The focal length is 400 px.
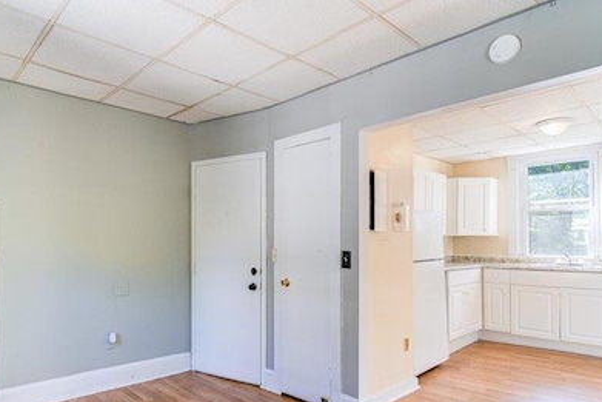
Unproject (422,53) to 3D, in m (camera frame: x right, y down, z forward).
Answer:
(0.75, -0.91, 2.69)

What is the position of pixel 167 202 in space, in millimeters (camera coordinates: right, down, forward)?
(-1344, 34, 3916)

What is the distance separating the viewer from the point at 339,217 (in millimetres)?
3071

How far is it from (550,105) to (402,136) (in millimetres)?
1384

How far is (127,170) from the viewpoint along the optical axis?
12.0ft

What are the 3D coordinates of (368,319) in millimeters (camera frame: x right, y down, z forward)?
(495, 897, 2933)

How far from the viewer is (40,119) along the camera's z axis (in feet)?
10.4

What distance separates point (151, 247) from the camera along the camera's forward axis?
3746mm

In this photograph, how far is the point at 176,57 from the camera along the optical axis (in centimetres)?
269

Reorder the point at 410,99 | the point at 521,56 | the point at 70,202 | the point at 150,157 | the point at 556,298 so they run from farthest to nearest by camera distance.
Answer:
the point at 556,298 → the point at 150,157 → the point at 70,202 → the point at 410,99 → the point at 521,56

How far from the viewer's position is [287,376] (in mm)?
3271

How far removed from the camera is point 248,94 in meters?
3.35

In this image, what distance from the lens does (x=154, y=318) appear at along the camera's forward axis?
3.68 m

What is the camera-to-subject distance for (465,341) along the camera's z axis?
4.99 m

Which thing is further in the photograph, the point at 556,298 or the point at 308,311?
the point at 556,298

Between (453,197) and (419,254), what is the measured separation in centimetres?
214

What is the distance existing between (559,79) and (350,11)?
110 centimetres

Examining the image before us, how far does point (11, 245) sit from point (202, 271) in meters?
1.63

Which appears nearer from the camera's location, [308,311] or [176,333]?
[308,311]

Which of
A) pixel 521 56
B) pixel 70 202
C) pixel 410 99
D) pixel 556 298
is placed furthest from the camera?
pixel 556 298

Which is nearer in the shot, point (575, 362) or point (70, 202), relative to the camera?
point (70, 202)

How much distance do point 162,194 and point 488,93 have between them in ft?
9.52

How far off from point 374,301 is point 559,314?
9.85 feet
